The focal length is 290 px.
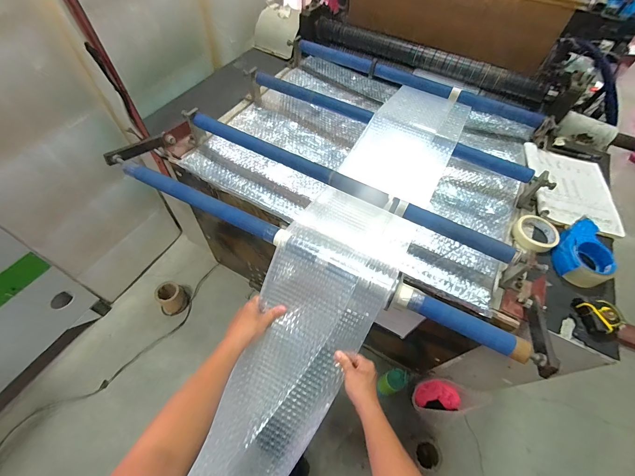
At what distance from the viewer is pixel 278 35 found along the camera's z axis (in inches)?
44.99

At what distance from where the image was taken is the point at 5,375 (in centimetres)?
103.1

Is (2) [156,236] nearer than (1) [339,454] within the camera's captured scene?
No

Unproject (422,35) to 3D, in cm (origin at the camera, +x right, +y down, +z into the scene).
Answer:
(39.7, -76.9, 111.6)

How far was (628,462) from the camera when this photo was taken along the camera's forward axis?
108.5 centimetres

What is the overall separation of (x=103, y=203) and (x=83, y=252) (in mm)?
203

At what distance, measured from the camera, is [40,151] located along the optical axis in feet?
2.722

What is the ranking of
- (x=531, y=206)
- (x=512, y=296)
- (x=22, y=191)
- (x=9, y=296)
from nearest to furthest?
(x=512, y=296) < (x=531, y=206) < (x=22, y=191) < (x=9, y=296)

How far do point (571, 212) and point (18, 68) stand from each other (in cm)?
156.9

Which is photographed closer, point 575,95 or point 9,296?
point 575,95

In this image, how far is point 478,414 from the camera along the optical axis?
3.705 ft

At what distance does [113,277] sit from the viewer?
126.4cm

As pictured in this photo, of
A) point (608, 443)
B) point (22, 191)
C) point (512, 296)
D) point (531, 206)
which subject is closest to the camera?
point (512, 296)

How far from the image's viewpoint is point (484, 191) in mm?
787

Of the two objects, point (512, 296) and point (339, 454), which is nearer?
point (512, 296)

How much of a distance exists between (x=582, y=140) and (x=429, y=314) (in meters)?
0.889

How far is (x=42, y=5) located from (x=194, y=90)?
396 mm

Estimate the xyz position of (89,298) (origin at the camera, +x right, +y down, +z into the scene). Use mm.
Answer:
(-933, 249, 1203)

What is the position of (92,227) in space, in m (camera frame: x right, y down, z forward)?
(-0.825, -0.040, 1.079)

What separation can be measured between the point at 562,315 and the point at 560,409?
1019mm

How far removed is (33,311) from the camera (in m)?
1.024

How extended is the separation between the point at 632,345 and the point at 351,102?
5.868 feet

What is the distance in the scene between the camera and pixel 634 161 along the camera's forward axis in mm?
1976
